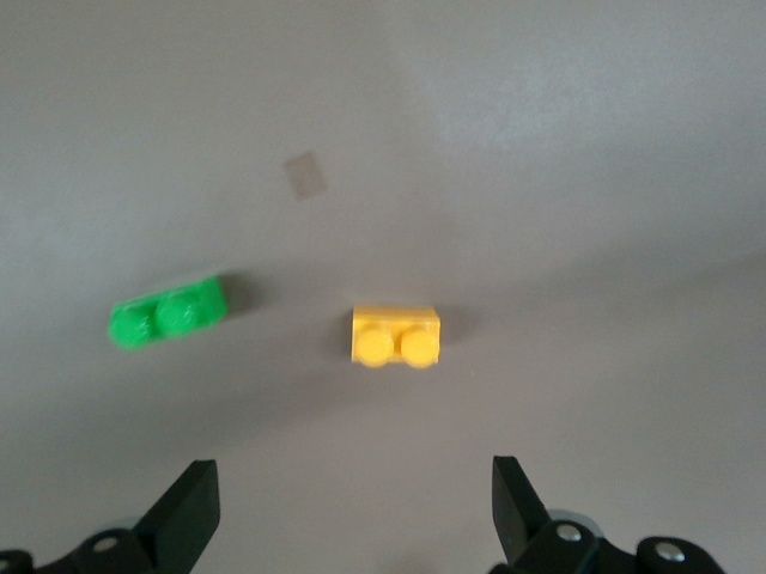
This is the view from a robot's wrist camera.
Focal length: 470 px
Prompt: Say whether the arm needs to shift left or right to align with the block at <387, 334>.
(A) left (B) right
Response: (B) right

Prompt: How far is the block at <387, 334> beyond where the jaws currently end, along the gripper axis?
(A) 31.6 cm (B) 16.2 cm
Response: (B) 16.2 cm

